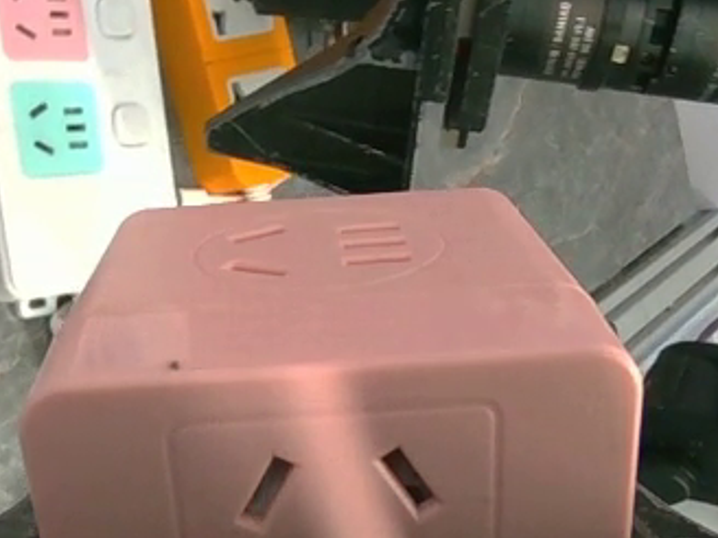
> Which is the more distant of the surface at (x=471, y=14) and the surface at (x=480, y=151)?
the surface at (x=480, y=151)
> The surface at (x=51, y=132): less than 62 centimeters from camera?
yes
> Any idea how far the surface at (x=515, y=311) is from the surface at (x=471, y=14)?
21.8 centimeters
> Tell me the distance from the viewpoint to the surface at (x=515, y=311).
9.6 centimeters
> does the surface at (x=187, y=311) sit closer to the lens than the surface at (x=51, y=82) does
yes
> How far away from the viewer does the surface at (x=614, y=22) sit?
32.2 centimeters
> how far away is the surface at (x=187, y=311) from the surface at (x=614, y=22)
26.0 centimeters
